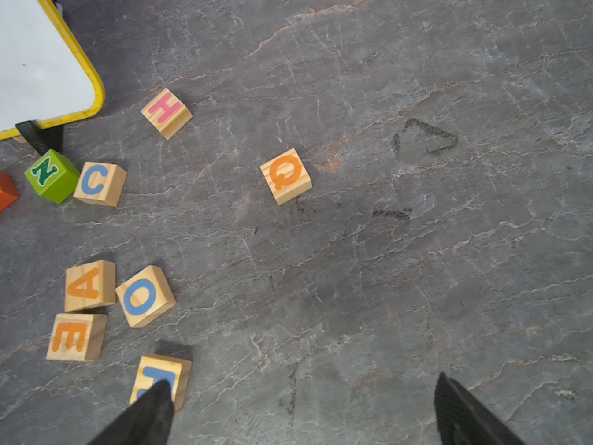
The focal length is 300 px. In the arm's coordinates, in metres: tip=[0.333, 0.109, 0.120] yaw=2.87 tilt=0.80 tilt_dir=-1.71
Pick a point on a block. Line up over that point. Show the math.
Block: at (89, 286)
Going straight down, the gripper lands at: (324, 369)
Error right in the image ≈ -0.172 m
Error up in the image ≈ 0.050 m
Image right, in the arm's axes = (cos(yaw), sin(yaw)) = (cos(2.87), sin(2.87)) = (-0.963, 0.268)
Image up, in the arm's axes = (-sin(yaw), cos(yaw)) = (-0.268, -0.963)
Move = error right × image right + error up × image up = -0.172 × (-0.963, 0.268) + 0.050 × (-0.268, -0.963) = (0.152, -0.094) m
Target = tip + move = (0.333, 0.109) + (0.152, -0.094) = (0.485, 0.015) m
Distance to move = √(0.152² + (-0.094)²) = 0.179 m
Already lined up (within 0.02 m)? 0.179 ≥ 0.02, so no
